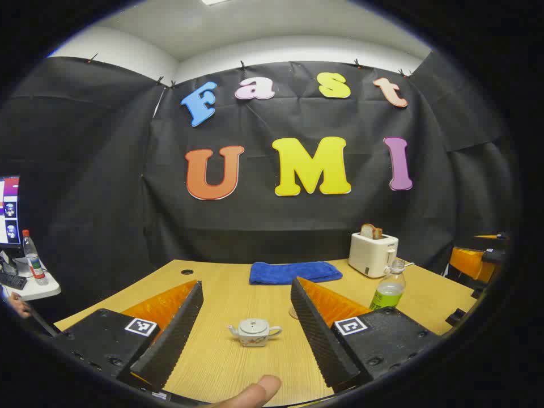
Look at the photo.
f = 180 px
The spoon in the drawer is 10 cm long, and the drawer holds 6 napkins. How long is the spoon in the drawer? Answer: The spoon in the drawer is 10 cm long.
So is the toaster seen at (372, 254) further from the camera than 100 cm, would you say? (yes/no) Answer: no
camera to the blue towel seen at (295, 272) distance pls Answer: About 60.9 cm.
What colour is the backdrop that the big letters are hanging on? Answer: Black.
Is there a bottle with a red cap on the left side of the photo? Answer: Yes, there is a bottle with a red cap on the left.
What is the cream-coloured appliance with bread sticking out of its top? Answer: It is a toaster.
